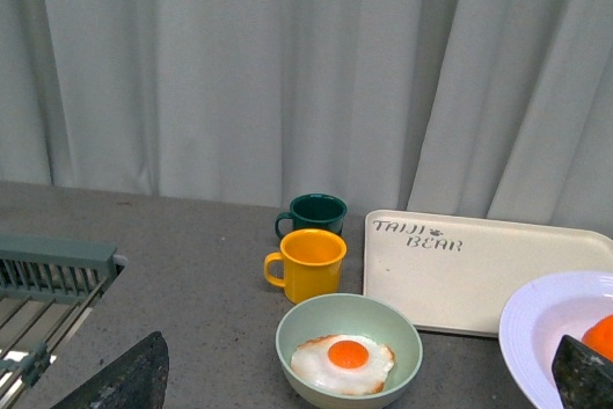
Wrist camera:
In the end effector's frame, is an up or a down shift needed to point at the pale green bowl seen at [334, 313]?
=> down
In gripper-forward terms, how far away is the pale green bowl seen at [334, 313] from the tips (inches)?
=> 12.4
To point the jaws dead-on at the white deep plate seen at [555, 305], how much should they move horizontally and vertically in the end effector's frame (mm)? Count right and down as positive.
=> [231, 197]
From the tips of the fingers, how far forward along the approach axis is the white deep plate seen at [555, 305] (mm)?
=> 298
